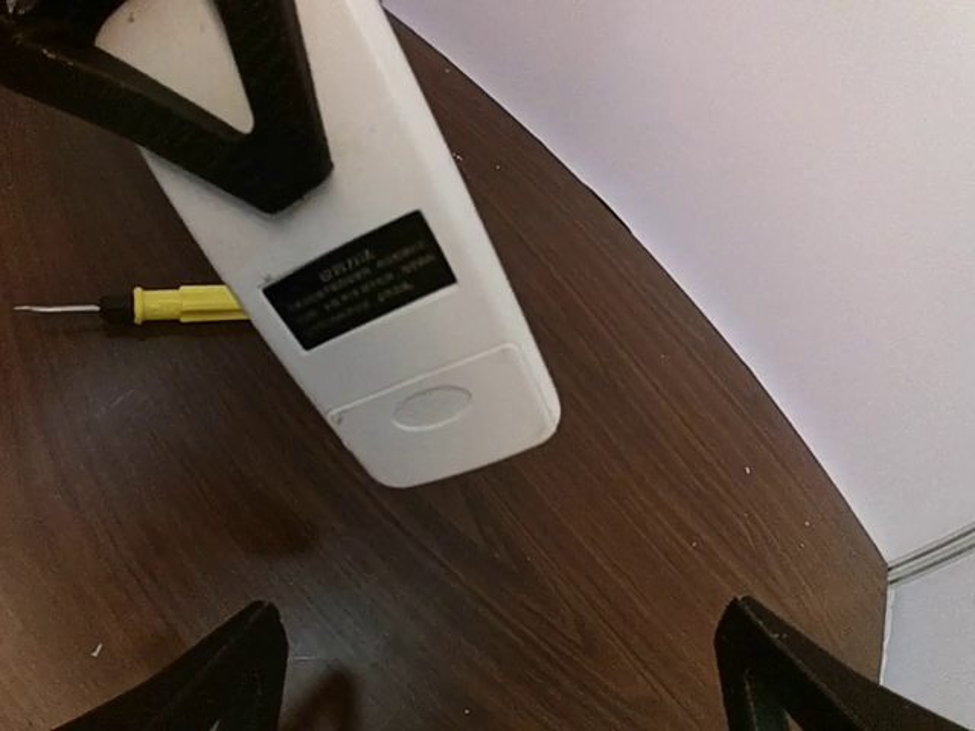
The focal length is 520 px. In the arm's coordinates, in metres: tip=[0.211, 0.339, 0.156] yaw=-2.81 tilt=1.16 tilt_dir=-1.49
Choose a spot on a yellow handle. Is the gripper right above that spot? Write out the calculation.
Yellow handle: at (210, 303)
Going straight down, the gripper lands at: (339, 674)
Offset right in the picture ≈ -0.102 m
Offset up in the picture ≈ 0.161 m
Picture right, in the arm's axes = (cos(yaw), sin(yaw)) = (cos(-2.81), sin(-2.81)) = (-0.946, -0.326)
Picture up, in the arm's axes = (-sin(yaw), cos(yaw)) = (0.326, -0.946)
Move = offset right · picture right + offset up · picture up = -0.102 · (-0.946, -0.326) + 0.161 · (0.326, -0.946) = (0.149, -0.119) m
Target = tip + move = (0.211, 0.339) + (0.149, -0.119) = (0.360, 0.220) m
Length of the move = √(0.149² + (-0.119)²) = 0.191 m
Lined up (within 0.02 m)? 0.191 ≥ 0.02, so no
